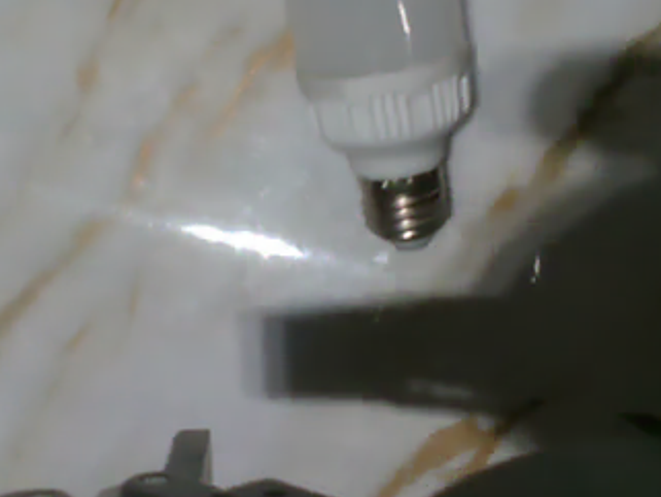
Question: Say the depth of pixel (157, 425). Give it in centimetres.
Answer: 31.0

Question: Length of the straight line joining pixel (519, 293) and pixel (559, 355), in centimetres?
Answer: 2.3

Question: distance from camera to pixel (519, 293), in centimetres?
Answer: 30.1

